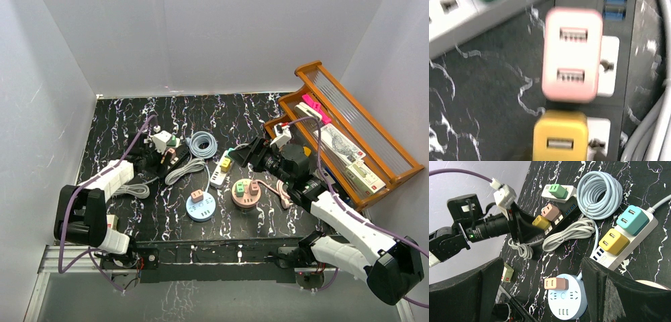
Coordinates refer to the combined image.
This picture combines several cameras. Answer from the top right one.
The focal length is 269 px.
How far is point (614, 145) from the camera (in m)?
0.167
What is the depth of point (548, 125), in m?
0.123
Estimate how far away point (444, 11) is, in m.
0.164
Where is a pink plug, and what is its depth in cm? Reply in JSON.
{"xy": [572, 56], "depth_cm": 11.8}
